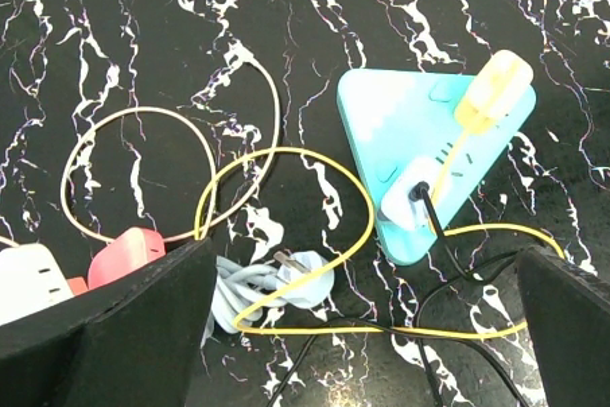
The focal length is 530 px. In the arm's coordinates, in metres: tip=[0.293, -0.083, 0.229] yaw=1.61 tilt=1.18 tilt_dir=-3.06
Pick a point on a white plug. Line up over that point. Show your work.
White plug: at (23, 282)
Spot straight below the gripper: (407, 314)
Gap right in the picture ≈ -0.203 m
Gap up in the picture ≈ 0.008 m
Picture right, in the arm's axes = (cos(yaw), sin(yaw)) = (cos(1.61), sin(1.61)) = (-0.039, 0.999)
Picture up, in the arm's axes = (-sin(yaw), cos(yaw)) = (-0.999, -0.039)
Move = gap right × picture right + gap up × picture up = -0.203 × (-0.039, 0.999) + 0.008 × (-0.999, -0.039) = (0.000, -0.203) m
New position = tip + move = (0.293, -0.083) + (0.000, -0.203) = (0.293, -0.286) m
Distance to move = √(0.000² + (-0.203)²) = 0.203 m
Already lined up (within 0.02 m)? 0.203 ≥ 0.02, so no
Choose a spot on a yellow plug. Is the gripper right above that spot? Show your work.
Yellow plug: at (501, 81)
Spot straight below the gripper: (407, 314)
Gap right in the picture ≈ 0.061 m
Gap up in the picture ≈ 0.126 m
Picture right, in the arm's axes = (cos(yaw), sin(yaw)) = (cos(1.61), sin(1.61)) = (-0.039, 0.999)
Picture up, in the arm's axes = (-sin(yaw), cos(yaw)) = (-0.999, -0.039)
Move = gap right × picture right + gap up × picture up = 0.061 × (-0.039, 0.999) + 0.126 × (-0.999, -0.039) = (-0.128, 0.056) m
New position = tip + move = (0.293, -0.083) + (-0.128, 0.056) = (0.165, -0.027) m
Distance to move = √((-0.128)² + 0.056²) = 0.140 m
Lined up (within 0.02 m)? 0.140 ≥ 0.02, so no
